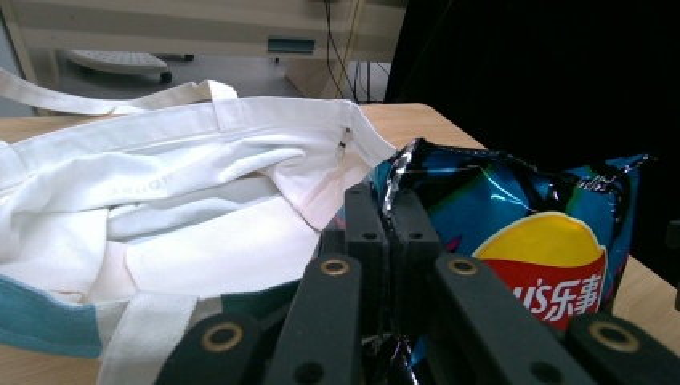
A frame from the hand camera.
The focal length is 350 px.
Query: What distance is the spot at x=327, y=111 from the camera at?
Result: Around 0.326 meters
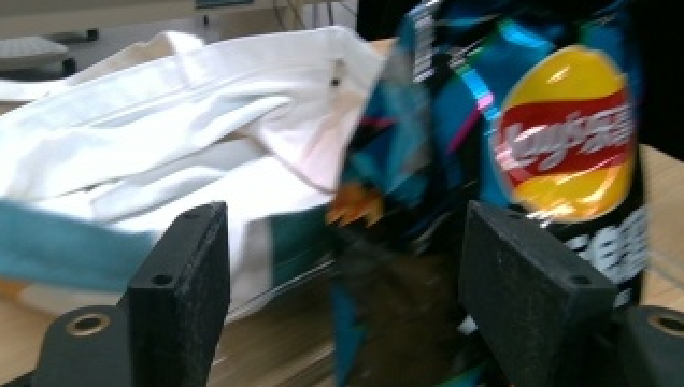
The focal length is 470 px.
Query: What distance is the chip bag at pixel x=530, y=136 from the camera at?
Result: Around 0.156 meters
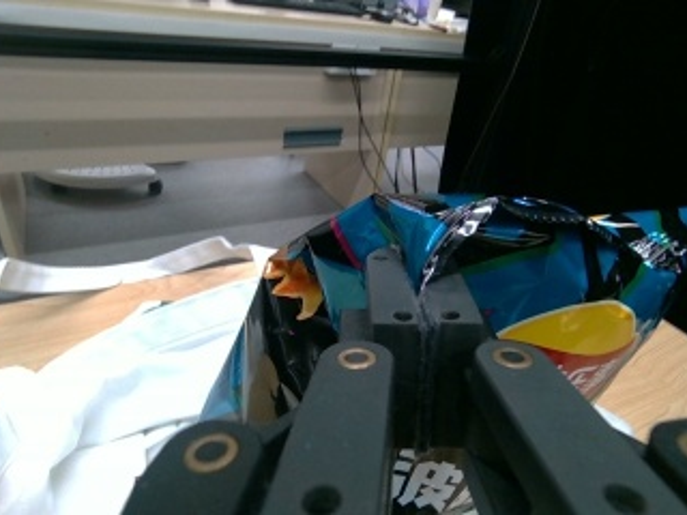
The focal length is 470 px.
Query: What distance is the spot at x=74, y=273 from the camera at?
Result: Around 0.424 meters
